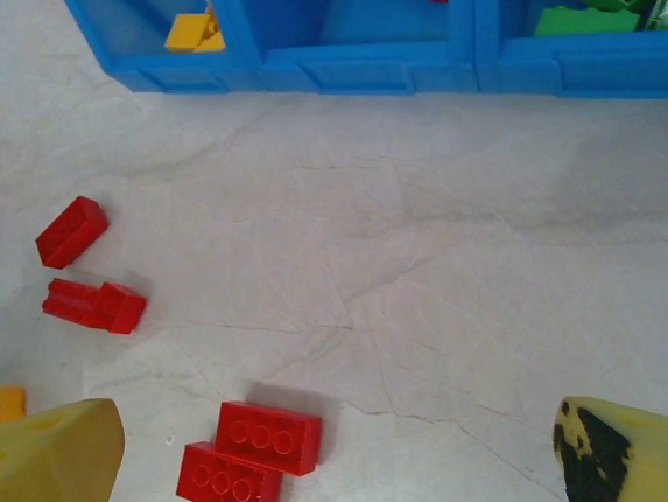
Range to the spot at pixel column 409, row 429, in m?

Approx. 0.265 metres

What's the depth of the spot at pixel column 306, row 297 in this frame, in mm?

Approx. 313 millimetres

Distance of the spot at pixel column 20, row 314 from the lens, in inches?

Approx. 17.0 inches

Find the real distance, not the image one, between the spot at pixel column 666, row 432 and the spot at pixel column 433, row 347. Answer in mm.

Approx. 200 millimetres

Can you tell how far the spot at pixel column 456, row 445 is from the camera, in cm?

Approx. 25.3 centimetres

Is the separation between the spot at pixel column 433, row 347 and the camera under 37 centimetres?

Yes

